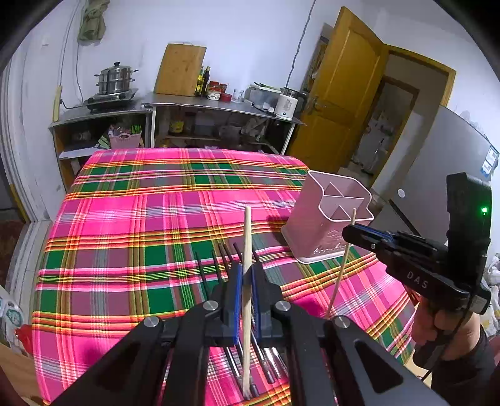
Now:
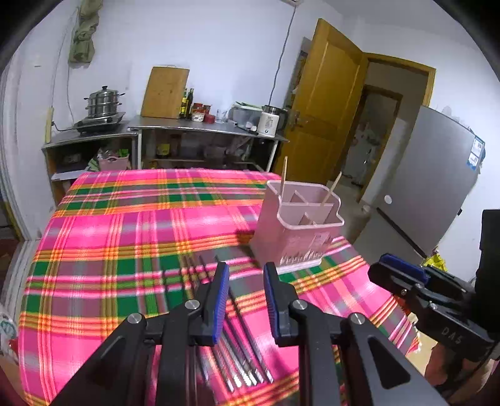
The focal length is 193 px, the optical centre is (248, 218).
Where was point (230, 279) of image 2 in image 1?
[266, 269]
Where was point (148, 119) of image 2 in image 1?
[162, 96]
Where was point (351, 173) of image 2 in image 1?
[362, 161]
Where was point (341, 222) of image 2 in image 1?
[371, 216]
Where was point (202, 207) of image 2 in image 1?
[231, 191]
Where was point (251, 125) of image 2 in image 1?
[268, 106]
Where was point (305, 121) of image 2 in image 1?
[323, 106]
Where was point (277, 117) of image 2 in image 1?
[296, 100]
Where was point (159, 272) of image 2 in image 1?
[193, 260]
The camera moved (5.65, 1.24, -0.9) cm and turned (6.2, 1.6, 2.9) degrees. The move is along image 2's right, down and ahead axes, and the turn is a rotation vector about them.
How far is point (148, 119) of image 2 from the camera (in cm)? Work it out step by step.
In image 1: (162, 96)
Lens distortion: too large to triangulate
Depth by eye ~ 115.2 cm
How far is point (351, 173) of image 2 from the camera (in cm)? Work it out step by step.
In image 1: (362, 161)
Lens distortion: too large to triangulate
Depth by eye ~ 347.2 cm
